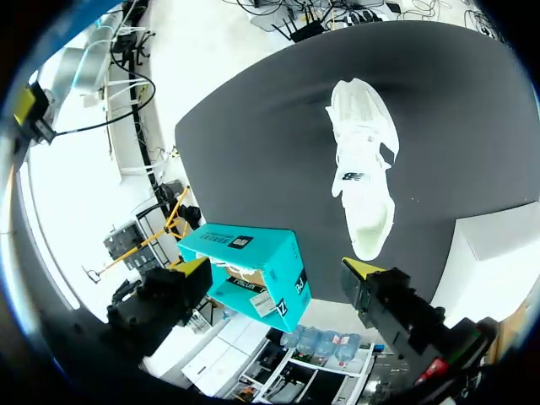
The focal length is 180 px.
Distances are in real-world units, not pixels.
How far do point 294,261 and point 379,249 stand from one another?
0.824 feet

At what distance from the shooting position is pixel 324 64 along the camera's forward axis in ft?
0.82

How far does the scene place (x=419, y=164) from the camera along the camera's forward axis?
0.24 meters

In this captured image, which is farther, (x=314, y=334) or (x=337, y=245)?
(x=314, y=334)

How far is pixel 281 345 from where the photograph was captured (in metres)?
1.89

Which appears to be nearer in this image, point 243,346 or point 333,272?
point 333,272

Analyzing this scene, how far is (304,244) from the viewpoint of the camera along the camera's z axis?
1.487ft

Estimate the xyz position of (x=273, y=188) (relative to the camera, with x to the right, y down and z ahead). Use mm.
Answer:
(0, -24, 430)

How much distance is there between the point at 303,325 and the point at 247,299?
225.4 centimetres

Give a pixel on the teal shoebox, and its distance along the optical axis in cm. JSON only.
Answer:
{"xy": [253, 269], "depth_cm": 34.3}

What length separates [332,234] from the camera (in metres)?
0.40

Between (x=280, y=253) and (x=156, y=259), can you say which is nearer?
(x=280, y=253)

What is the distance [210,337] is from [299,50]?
3.64 metres

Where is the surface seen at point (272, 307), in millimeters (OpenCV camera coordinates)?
(-6, 375, 530)

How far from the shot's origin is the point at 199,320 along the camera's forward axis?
2590 mm

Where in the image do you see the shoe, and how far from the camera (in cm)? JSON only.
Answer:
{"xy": [363, 169], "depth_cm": 17.5}

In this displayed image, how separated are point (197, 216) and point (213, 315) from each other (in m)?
2.07

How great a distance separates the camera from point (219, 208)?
1.908 ft

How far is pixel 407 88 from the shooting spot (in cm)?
19.3
